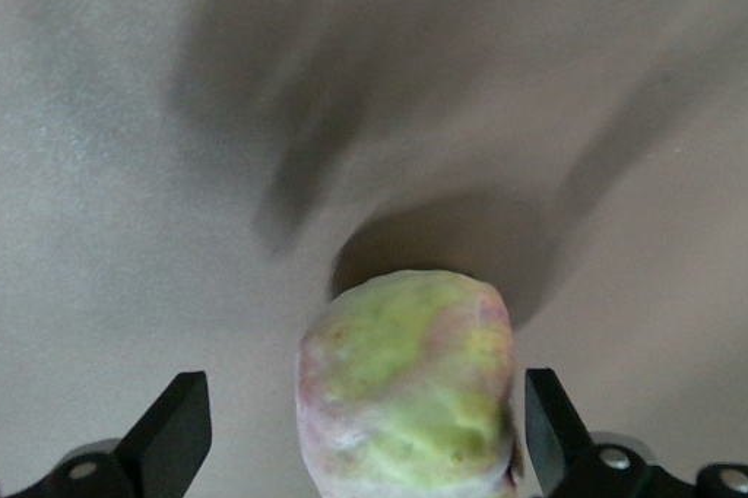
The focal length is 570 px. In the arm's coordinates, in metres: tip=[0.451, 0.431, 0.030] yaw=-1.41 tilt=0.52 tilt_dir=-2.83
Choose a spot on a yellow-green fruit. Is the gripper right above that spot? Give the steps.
Yellow-green fruit: pixel (409, 402)
Going straight down, the gripper lands at: (368, 383)
Gap right in the image ~ 0.010 m
Gap up in the image ~ 0.018 m (measured parallel to the ground, though from here the point appears below the landing spot)
Image right, in the arm's axes = (cos(yaw), sin(yaw)) = (cos(-1.41), sin(-1.41)) = (0.160, -0.987)
Image up, in the arm's axes = (-sin(yaw), cos(yaw)) = (0.987, 0.160)
Move = gap right * image right + gap up * image up = 0.010 * (0.160, -0.987) + 0.018 * (0.987, 0.160) = (0.019, -0.007) m
New position = tip + move = (0.451, 0.431) + (0.019, -0.007) = (0.470, 0.424) m
Distance to move = sqrt(0.019**2 + (-0.007)**2) = 0.02025 m
Lined up (within 0.02 m)? 0.02025 >= 0.02, so no
